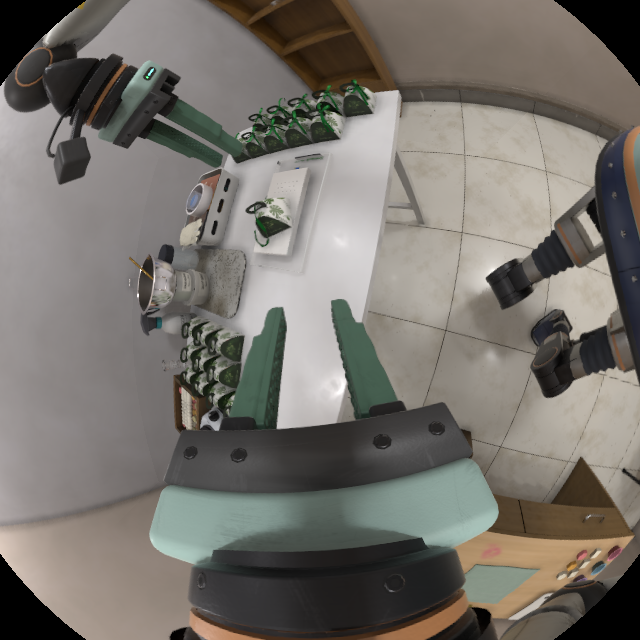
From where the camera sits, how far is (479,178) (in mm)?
822

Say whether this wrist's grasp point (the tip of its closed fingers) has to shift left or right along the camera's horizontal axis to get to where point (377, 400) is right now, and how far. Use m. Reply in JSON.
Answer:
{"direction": "right", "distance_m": 0.028}

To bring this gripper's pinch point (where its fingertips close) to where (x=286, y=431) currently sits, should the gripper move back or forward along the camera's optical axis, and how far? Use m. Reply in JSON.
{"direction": "back", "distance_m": 0.109}

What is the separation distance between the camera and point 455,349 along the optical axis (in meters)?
0.920

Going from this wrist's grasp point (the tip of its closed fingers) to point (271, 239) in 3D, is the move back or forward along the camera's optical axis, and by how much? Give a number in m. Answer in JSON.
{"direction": "forward", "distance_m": 0.294}

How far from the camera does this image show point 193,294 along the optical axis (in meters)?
0.560

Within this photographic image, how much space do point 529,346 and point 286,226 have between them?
3.439ft

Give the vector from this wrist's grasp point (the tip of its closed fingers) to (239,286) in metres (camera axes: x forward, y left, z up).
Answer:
(0.369, 0.181, 0.075)

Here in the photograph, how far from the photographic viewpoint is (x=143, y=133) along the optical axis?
5.21 inches

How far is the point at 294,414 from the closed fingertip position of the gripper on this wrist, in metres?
0.359

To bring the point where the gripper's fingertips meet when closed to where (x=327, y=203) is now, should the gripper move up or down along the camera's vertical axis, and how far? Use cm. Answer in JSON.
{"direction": "up", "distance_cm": 22.2}

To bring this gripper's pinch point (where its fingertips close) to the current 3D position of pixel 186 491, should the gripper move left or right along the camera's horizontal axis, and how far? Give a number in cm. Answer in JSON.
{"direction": "left", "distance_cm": 2.5}

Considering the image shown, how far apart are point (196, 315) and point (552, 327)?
128.9cm

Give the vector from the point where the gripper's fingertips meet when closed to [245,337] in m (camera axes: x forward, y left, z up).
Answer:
(0.368, 0.165, -0.045)

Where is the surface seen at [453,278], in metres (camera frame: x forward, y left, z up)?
(0.924, -0.585, 0.182)

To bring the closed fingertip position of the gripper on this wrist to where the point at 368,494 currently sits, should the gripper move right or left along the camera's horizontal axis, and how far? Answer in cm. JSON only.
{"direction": "right", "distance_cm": 1.8}

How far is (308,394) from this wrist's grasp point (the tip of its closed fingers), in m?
0.315

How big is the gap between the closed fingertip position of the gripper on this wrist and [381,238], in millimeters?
286

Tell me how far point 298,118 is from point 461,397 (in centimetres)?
115.8

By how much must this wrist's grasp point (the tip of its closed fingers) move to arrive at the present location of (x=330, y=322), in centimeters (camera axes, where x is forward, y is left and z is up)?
(25.5, -2.7, -0.9)
